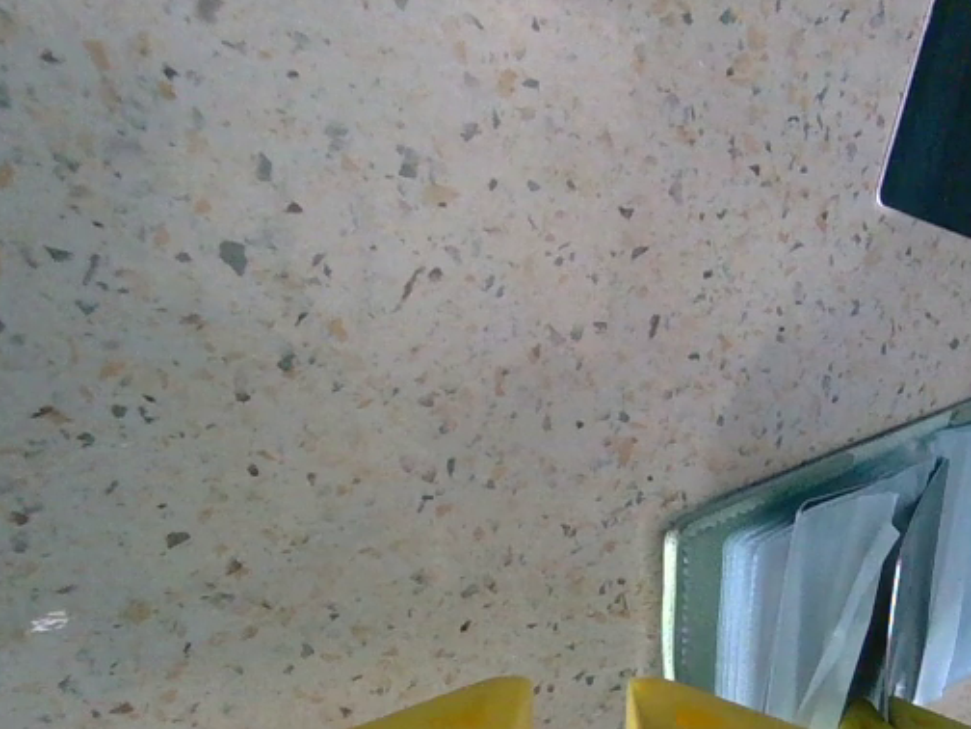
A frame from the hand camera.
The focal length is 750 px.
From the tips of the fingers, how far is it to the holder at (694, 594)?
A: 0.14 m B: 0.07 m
B
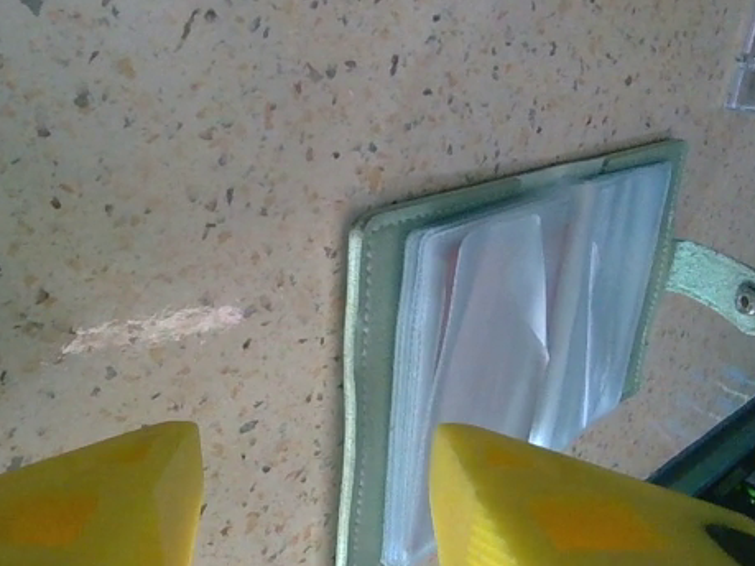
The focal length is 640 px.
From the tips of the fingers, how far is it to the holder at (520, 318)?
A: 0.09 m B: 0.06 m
A
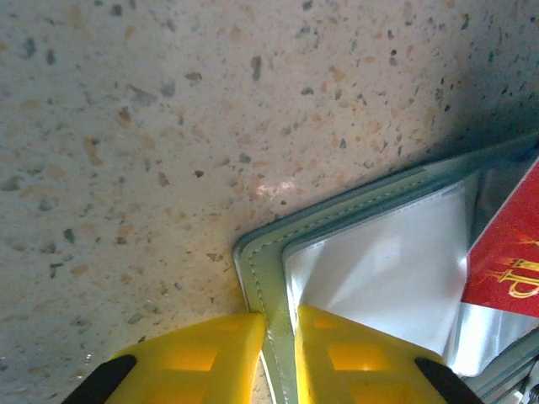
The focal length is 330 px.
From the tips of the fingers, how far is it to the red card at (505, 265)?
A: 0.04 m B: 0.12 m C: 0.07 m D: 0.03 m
C
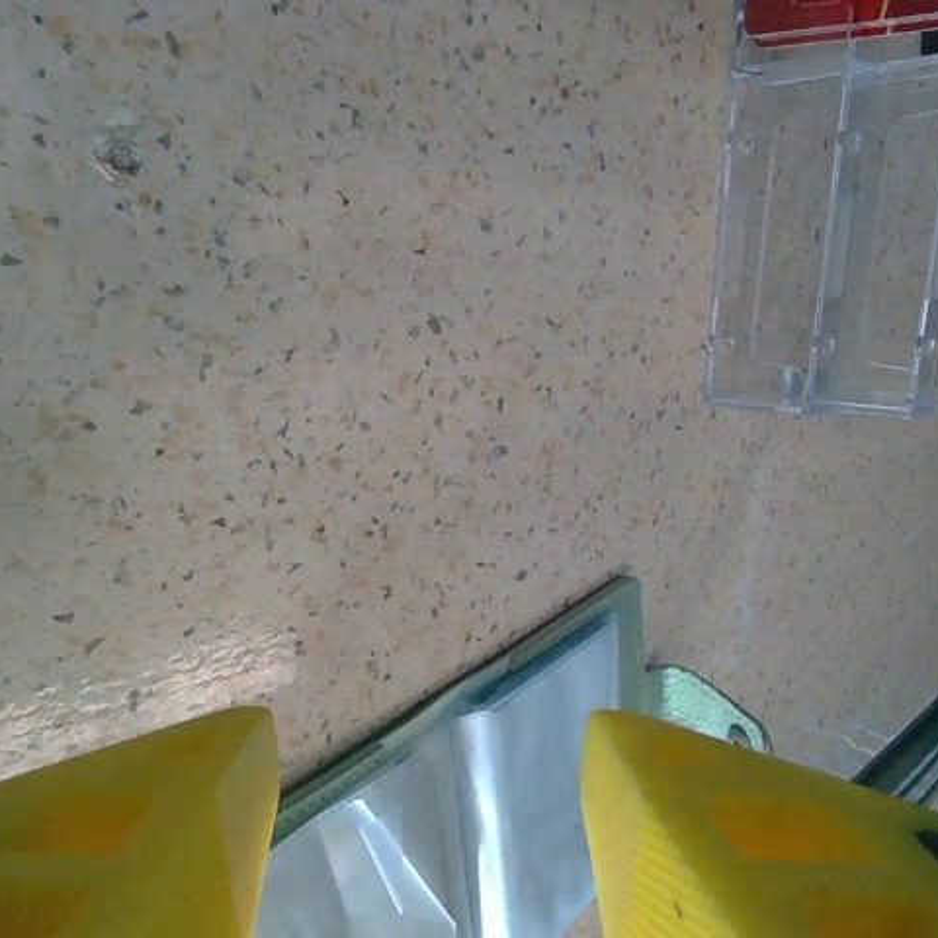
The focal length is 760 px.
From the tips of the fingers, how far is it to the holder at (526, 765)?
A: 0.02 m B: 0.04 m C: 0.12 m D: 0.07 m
C
